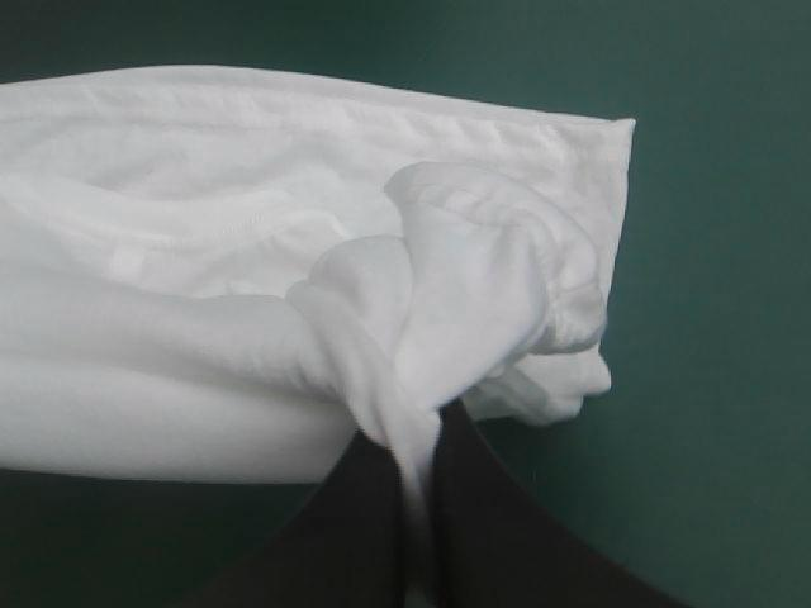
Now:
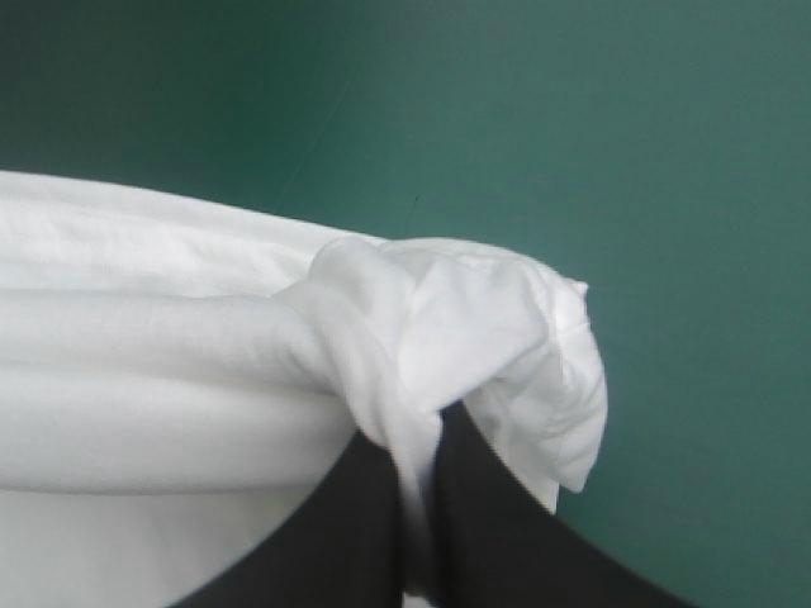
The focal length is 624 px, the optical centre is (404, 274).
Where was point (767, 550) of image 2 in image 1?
[775, 316]
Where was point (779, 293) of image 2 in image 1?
[784, 135]
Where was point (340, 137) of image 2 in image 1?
[452, 41]
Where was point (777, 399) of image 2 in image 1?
[782, 210]
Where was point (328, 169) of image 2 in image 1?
[444, 63]
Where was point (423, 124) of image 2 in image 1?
[514, 29]
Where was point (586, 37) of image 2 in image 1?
out of view
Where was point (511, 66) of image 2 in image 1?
out of view
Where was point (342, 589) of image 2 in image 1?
on the gripper
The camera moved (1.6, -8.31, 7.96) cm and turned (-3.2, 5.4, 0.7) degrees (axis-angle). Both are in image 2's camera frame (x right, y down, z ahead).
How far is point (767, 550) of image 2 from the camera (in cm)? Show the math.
In image 1: (775, 316)
Lens distortion: small
With the camera's turn undone = (775, 316) rotated by (3.2, -5.4, -0.7) degrees = (699, 276)
Disparity in y = 276 - 550 = -274 px
Pixels from centre = 276 - 274 = 2 px
Depth = (focal length * move down - pixels from centre * move ahead) / disparity = (624 * (-8.31) - 2 * 7.96) / (-274) = (-5185.44 - 15.92) / (-274) = -5201.36 / (-274) = 19.0 cm
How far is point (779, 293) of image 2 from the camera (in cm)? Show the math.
In image 1: (784, 135)
Lens distortion: small
With the camera's turn undone = (784, 135) rotated by (3.2, -5.4, -0.7) degrees = (710, 102)
Disparity in y = 102 - 293 = -191 px
Pixels from centre = 102 - 274 = -172 px
Depth = (focal length * move down - pixels from centre * move ahead) / disparity = (624 * (-8.31) - (-172) * 7.96) / (-191) = (-5185.44 - (-1369.12)) / (-191) = -3816.32 / (-191) = 20.0 cm
